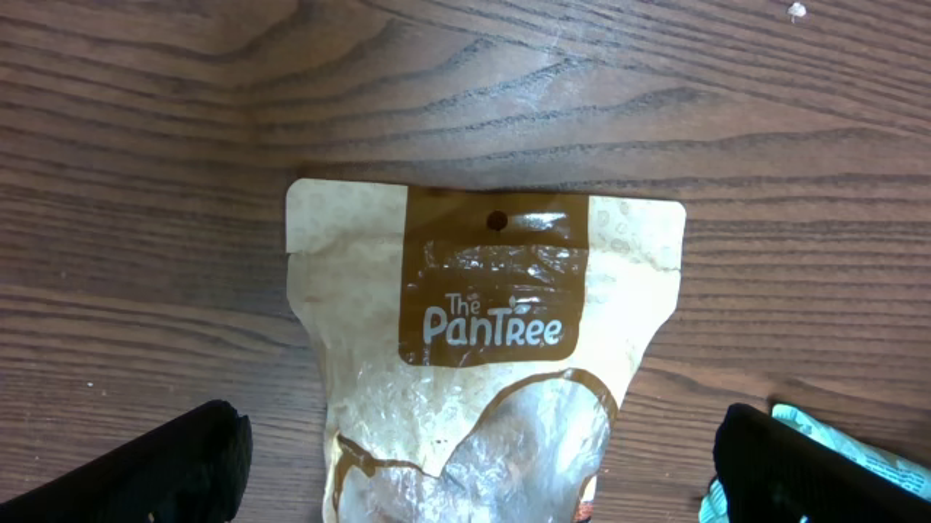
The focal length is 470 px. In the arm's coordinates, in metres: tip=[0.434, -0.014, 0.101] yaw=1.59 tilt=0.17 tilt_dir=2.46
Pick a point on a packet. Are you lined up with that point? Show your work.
Packet: pixel (483, 299)
Spot straight below the gripper: (441, 284)
Gap right in the image ~ 0.016 m
Gap up in the image ~ -0.006 m
Image right, in the arm's axes = (cos(yaw), sin(yaw)) = (cos(1.59), sin(1.59)) = (-0.019, 1.000)
Image up, in the arm's axes = (-sin(yaw), cos(yaw)) = (-1.000, -0.019)
Move = gap right * image right + gap up * image up = 0.016 * (-0.019, 1.000) + (-0.006) * (-1.000, -0.019) = (0.006, 0.016) m
Goal = tip + move = (0.434, -0.014) + (0.006, 0.016) = (0.440, 0.002) m
Length of the move = sqrt(0.006**2 + 0.016**2) = 0.017 m
Lined up (within 0.02 m)? 0.017 < 0.02, so yes
